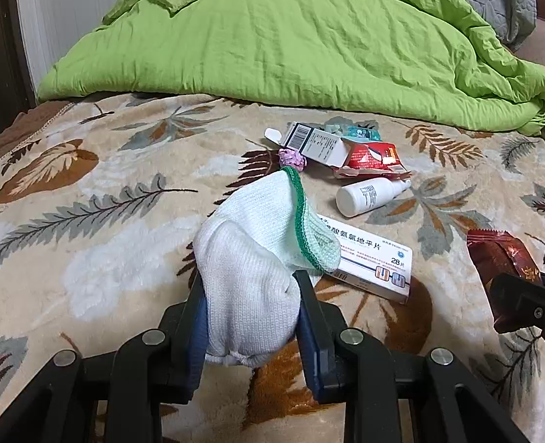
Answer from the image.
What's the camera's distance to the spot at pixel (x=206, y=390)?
0.153 m
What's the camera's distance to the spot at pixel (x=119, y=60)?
0.457 m
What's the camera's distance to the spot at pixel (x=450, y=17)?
0.537 m
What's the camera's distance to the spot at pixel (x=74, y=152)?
0.337 m
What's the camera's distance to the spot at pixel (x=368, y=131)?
0.394 m
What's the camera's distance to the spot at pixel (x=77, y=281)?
0.202 m
